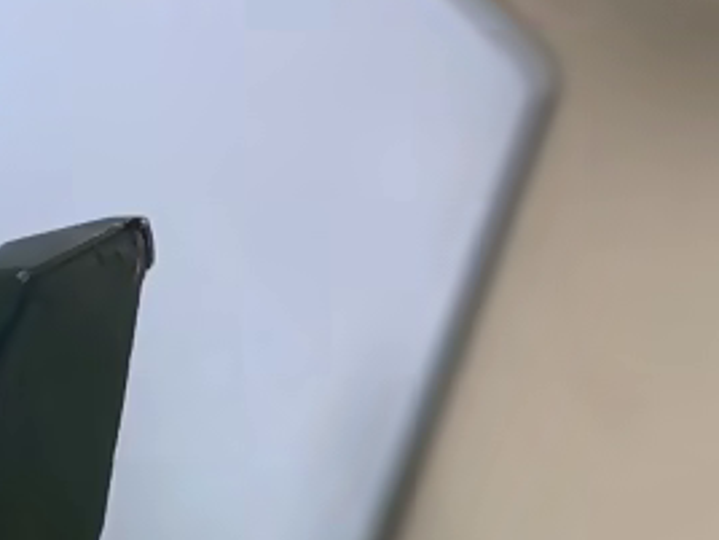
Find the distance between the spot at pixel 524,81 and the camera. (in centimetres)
~28.4 cm
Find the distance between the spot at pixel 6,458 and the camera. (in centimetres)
~7.1 cm
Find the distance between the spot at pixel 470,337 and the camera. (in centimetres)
~22.5 cm
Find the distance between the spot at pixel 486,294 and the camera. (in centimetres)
~23.3 cm
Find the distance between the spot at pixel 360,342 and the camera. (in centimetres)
~21.5 cm
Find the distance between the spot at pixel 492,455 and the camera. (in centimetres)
~20.4 cm
